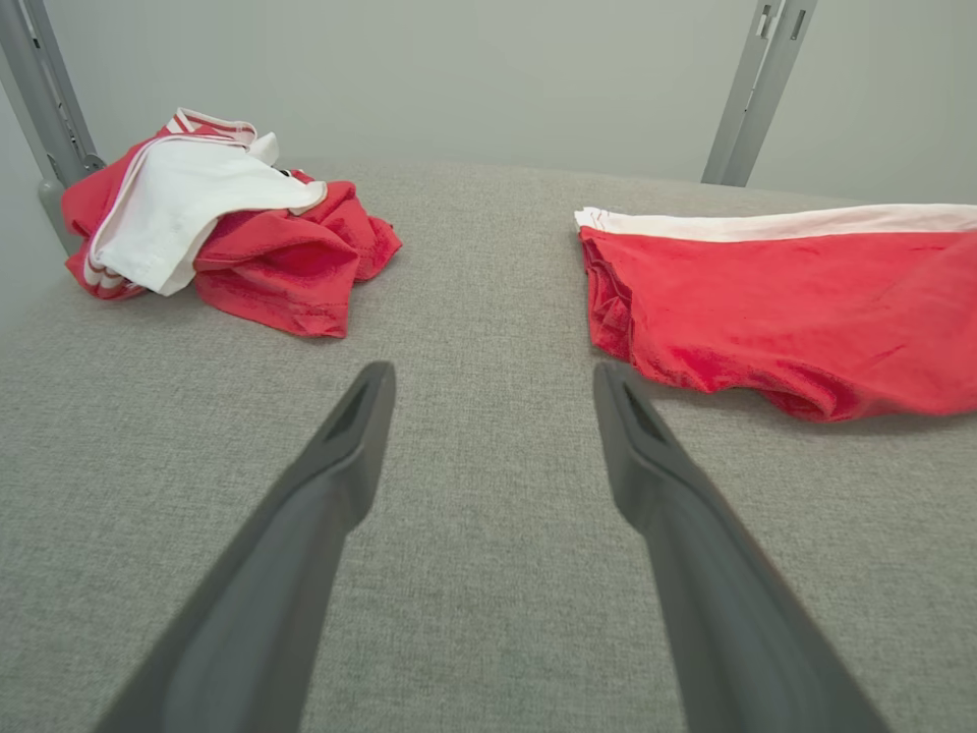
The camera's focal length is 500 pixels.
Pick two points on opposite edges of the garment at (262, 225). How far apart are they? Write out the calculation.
Real size ≈ 19.5 cm
Opposite edges: (67, 190), (396, 250)
Size in pixels = √((396 - 67)² + (250 - 190)²) = 334 px
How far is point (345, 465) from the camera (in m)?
0.08
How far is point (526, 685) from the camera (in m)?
0.15
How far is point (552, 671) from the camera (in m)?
0.16
